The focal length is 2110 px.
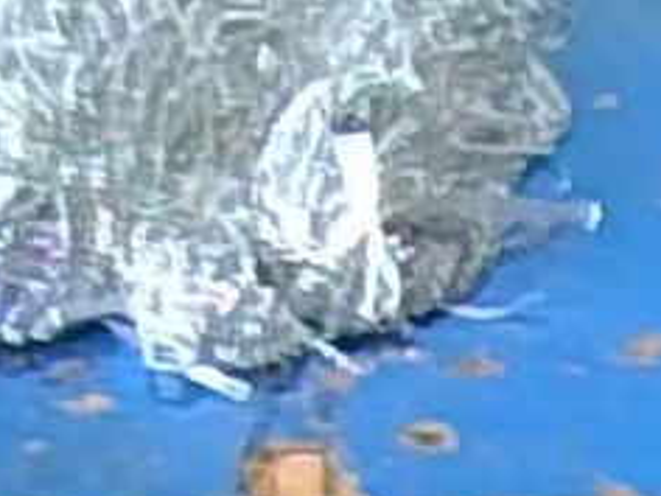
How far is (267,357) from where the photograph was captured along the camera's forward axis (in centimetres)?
68.1

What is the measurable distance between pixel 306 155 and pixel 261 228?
0.109 feet

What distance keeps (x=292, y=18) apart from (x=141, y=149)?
14.6cm

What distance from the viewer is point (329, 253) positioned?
69.1 centimetres

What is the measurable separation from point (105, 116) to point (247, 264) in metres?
0.09

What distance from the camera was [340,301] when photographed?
2.257 ft

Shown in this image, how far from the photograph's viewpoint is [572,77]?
84.3 centimetres

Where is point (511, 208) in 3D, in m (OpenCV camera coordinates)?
(0.065, -0.014, 0.756)

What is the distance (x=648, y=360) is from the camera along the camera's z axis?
0.69 m

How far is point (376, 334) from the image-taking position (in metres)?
0.69

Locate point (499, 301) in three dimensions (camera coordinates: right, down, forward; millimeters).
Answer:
(57, 18, 711)

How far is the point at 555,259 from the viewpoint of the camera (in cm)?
73.2

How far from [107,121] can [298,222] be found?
0.08 m

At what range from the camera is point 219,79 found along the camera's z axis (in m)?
0.79

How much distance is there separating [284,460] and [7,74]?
0.19 meters

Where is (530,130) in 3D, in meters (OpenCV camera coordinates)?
(0.076, -0.045, 0.802)

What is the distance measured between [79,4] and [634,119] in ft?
0.71

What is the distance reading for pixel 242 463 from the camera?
64.2 cm
